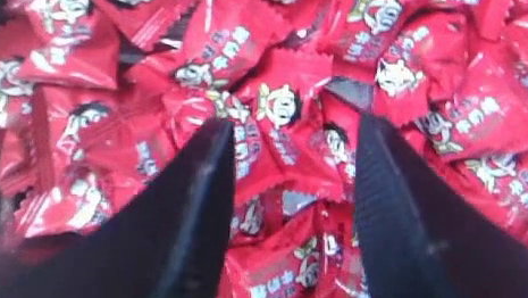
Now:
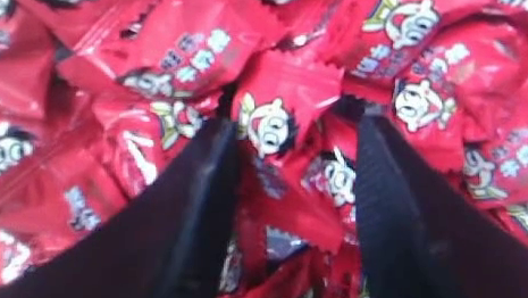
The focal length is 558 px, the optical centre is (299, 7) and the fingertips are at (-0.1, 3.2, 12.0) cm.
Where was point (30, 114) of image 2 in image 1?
[107, 85]
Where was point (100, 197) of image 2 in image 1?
[160, 152]
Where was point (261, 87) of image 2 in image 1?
[273, 76]
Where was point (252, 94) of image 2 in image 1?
[267, 83]
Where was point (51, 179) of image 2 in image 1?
[128, 132]
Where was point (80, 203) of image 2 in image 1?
[146, 154]
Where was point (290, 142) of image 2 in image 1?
[297, 115]
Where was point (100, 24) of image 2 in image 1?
[152, 21]
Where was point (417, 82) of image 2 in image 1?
[394, 62]
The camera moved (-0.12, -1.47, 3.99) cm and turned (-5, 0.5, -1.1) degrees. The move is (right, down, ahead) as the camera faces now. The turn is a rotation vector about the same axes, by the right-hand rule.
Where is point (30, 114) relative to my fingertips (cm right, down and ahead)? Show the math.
Match in image 1: (107, 85)
Lens distortion: small
Without the rotation = (107, 85) rotated by (5, -0.5, 1.1) degrees = (102, 32)
Shift in y = 32 − 114 = -82 px
Pixels from centre = 32 − 7 = 25 px
Depth = (focal length × move down − pixels from centre × move ahead) ÷ shift = (558 × (-1.47) − 25 × 3.99) ÷ (-82) = (-820.26 − 99.75) ÷ (-82) = -920.01 ÷ (-82) = 11.2 cm
Right of the camera = (x − centre x) × depth ÷ focal length = (30 − 299) × 11.2 ÷ 558 = -5.4 cm
Down from the camera = (y − centre y) × depth ÷ focal length = (114 − 7) × 11.2 ÷ 558 = 2.1 cm
From the fingertips = (right, down, depth) − fingertips = (-5.4, 2.1, 11.2) − (-0.1, 3.2, 12.0) = (-5.3, -1.1, -0.8) cm
If I closed now, would that point be between the fingertips? no
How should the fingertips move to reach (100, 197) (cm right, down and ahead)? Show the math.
Match in image 1: (160, 152)
Lens distortion: small
Without the rotation = (160, 152) rotated by (5, -0.5, 1.1) degrees = (155, 99)
Shift in y = 99 − 197 = -98 px
Pixels from centre = 99 − 7 = 92 px
Depth = (focal length × move down − pixels from centre × move ahead) ÷ shift = (558 × (-1.47) − 92 × 3.99) ÷ (-98) = (-820.26 − 367.08) ÷ (-98) = -1187.34 ÷ (-98) = 12.1 cm
Right of the camera = (x − centre x) × depth ÷ focal length = (100 − 299) × 12.1 ÷ 558 = -4.3 cm
Down from the camera = (y − centre y) × depth ÷ focal length = (197 − 7) × 12.1 ÷ 558 = 4.1 cm
From the fingertips = (right, down, depth) − fingertips = (-4.3, 4.1, 12.1) − (-0.1, 3.2, 12.0) = (-4.2, 0.9, 0.1) cm
If I closed now, would that point be between the fingertips? maybe
